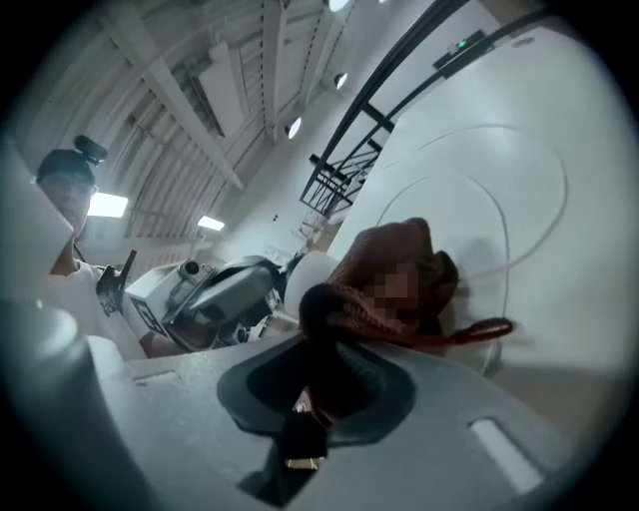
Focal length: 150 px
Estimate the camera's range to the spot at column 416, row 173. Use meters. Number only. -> 0.208
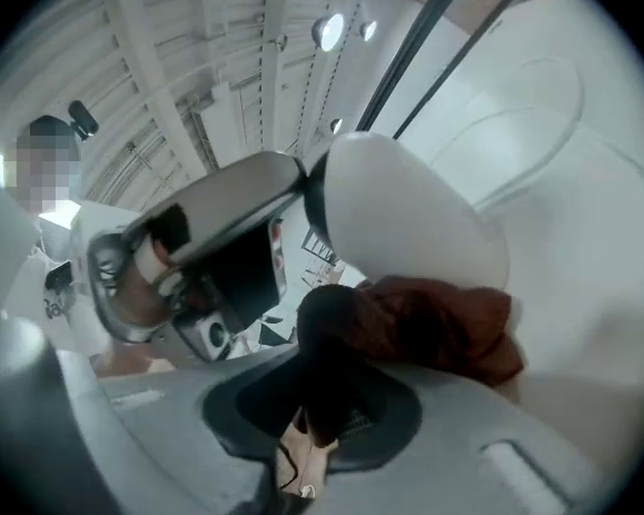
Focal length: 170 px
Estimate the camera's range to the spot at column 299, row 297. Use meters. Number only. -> 4.501
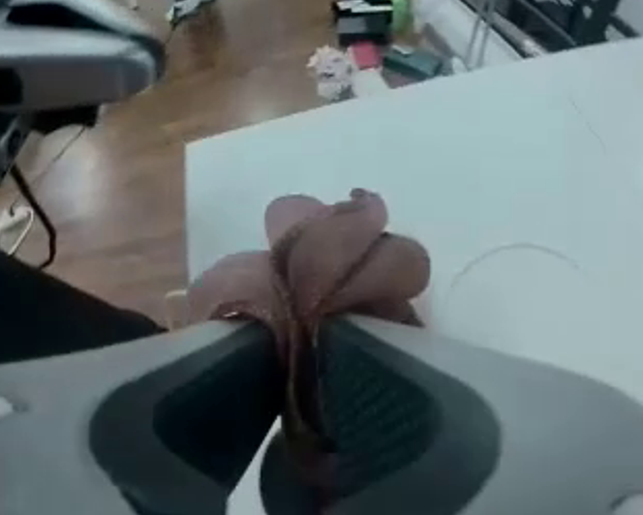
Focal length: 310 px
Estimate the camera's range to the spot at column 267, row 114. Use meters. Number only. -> 1.318
